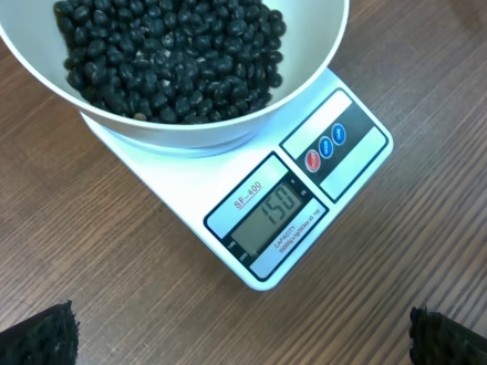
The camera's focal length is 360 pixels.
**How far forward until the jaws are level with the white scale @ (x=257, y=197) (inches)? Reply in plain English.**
Along where the gripper points, the separation between its tips and the white scale @ (x=257, y=197) is 5.5 in.

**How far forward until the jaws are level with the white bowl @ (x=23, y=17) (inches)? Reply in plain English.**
Along where the gripper points, the separation between its tips and the white bowl @ (x=23, y=17) is 4.7 in.

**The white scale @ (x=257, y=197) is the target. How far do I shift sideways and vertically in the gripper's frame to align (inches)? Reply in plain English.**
To line the gripper up with the white scale @ (x=257, y=197) in its own frame, it should move 0.2 in to the right and 1.2 in down.

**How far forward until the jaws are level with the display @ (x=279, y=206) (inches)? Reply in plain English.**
Along where the gripper points, the separation between its tips and the display @ (x=279, y=206) is 5.5 in.

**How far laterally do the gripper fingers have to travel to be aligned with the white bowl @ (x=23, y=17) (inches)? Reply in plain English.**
The horizontal offset in the image from the tool tip to the white bowl @ (x=23, y=17) is 4.3 in to the left.

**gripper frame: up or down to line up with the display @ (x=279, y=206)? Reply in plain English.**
In the gripper frame, the vertical direction toward the display @ (x=279, y=206) is down.

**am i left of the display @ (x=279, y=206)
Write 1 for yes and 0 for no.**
1

